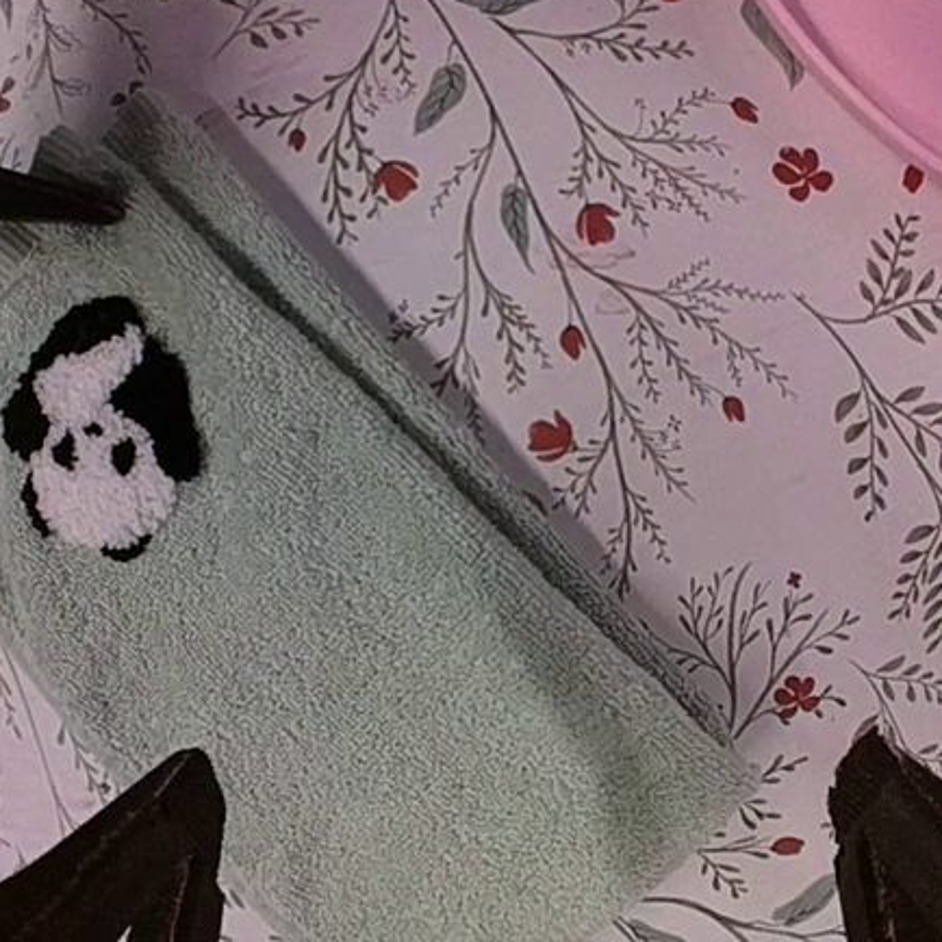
With scissors working down from the picture's top, which of the thick lip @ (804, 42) or the black-and-white panda motif do they reach first?
A. the black-and-white panda motif
B. the thick lip
B
Cutting a strip off one side of this photo to lose the black-and-white panda motif but keep the thick lip, which side should I cut, left or right?
A. left
B. right
A
Someone told to hand over the right one of the black-and-white panda motif and the thick lip, as seen in this photo, gives the black-and-white panda motif. Was that wrong?
A. yes
B. no
A
